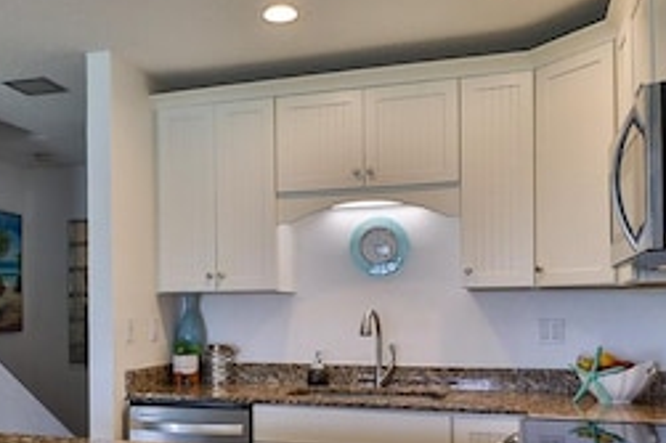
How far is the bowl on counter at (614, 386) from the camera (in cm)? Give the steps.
Edge pixels: (581, 387), (657, 371)
Physical span ≈ 32.7 cm
Span in pixels = √((657 − 581)² + (387 − 371)²) = 78 px
Focal length ≈ 760 px
Distance from the camera = focal length × physical span ÷ span in pixels = 760 × 32.7 ÷ 78 = 318.6 cm
